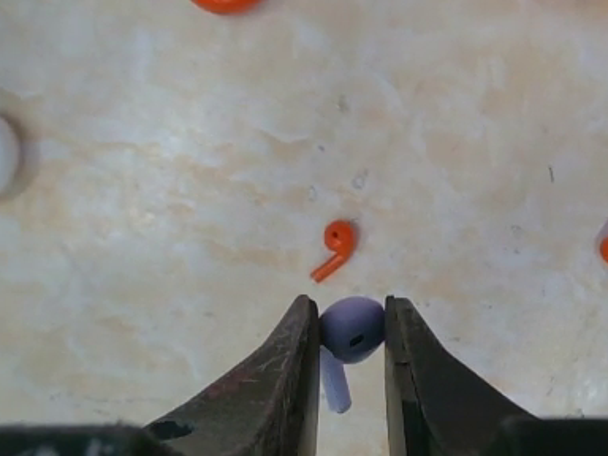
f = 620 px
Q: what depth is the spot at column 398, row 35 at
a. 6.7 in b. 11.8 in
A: b
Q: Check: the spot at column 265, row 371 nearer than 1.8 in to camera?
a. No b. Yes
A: a
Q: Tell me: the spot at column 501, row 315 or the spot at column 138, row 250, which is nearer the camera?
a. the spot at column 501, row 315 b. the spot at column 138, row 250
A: a
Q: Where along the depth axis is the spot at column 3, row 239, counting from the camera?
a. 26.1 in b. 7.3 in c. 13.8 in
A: c
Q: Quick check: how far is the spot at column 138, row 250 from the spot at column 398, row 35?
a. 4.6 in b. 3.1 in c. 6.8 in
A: c
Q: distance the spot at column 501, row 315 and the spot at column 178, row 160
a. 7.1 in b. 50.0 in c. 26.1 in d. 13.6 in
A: a
